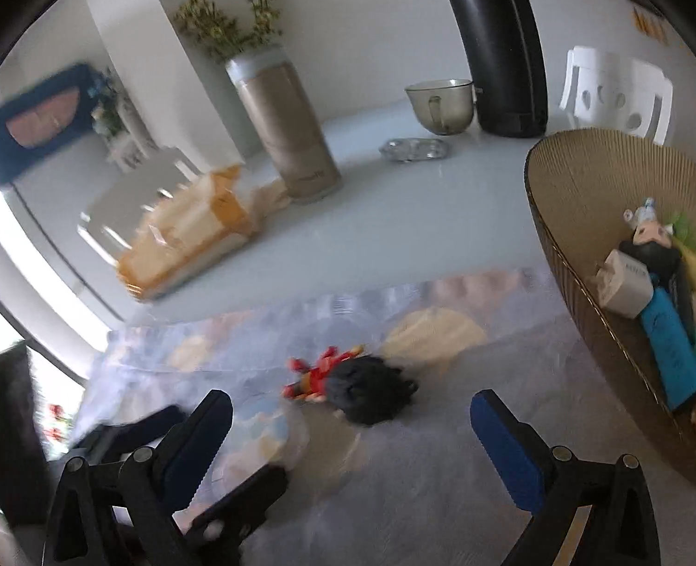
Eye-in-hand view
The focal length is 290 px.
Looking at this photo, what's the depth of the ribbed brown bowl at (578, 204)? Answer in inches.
Roughly 5.4 in

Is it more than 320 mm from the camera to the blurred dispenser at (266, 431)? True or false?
False

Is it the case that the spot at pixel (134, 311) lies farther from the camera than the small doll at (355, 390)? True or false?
True

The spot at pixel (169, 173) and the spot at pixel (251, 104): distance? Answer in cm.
Roughly 48.0 cm

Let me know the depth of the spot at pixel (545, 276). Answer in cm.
Roughly 15.4 cm

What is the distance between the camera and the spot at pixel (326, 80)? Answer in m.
Roughly 0.658 m

